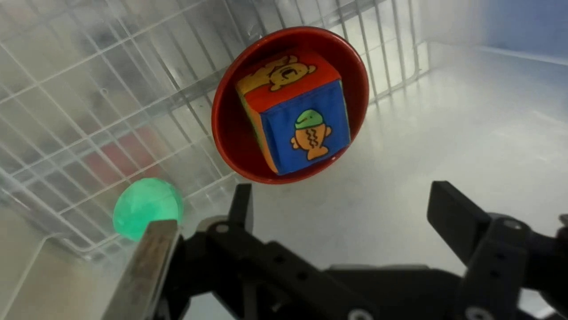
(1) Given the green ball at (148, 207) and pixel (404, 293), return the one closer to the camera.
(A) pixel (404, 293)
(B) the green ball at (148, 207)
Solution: A
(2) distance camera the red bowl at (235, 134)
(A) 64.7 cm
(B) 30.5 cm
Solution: B
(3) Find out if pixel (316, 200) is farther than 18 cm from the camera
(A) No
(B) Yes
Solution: B
